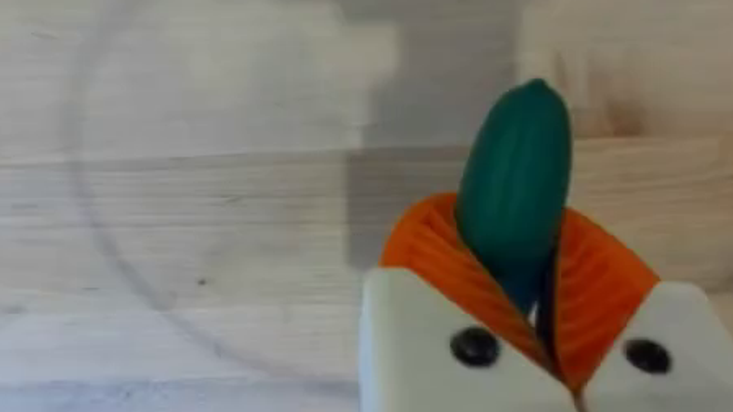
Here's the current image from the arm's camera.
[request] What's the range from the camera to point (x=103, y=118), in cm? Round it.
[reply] Maybe 32 cm.
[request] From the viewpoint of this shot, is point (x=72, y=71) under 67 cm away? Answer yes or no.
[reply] yes
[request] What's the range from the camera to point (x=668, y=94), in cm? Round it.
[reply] I'd estimate 32 cm.
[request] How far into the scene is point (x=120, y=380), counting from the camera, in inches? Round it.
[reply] Around 14 in.
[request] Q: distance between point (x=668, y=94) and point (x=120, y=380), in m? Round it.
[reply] roughly 0.34 m
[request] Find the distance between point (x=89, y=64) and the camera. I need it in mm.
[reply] It's roughly 315 mm from the lens.
